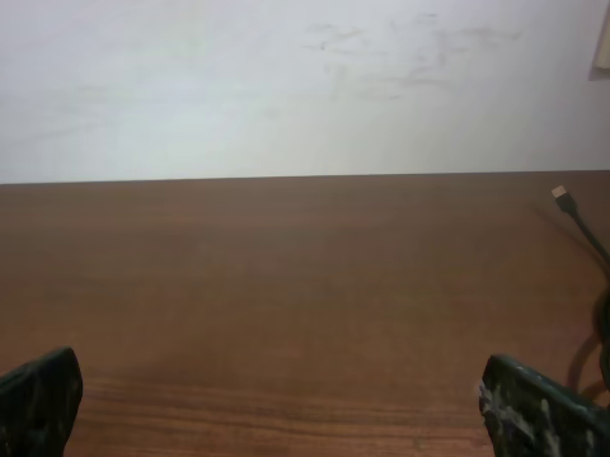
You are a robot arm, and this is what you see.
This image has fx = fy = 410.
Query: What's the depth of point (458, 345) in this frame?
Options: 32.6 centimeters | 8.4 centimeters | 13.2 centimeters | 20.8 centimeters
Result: 32.6 centimeters
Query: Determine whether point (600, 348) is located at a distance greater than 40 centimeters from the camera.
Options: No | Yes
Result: No
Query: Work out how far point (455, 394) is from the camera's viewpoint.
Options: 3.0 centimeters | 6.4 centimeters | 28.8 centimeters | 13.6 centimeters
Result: 28.8 centimeters
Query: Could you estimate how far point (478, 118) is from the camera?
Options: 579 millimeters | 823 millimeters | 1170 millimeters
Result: 579 millimeters
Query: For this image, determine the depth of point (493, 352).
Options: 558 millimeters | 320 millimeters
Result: 320 millimeters
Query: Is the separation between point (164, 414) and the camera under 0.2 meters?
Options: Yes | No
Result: No
